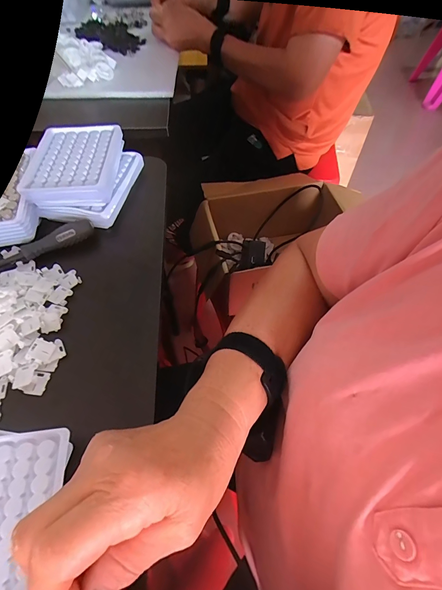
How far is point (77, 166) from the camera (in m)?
0.387
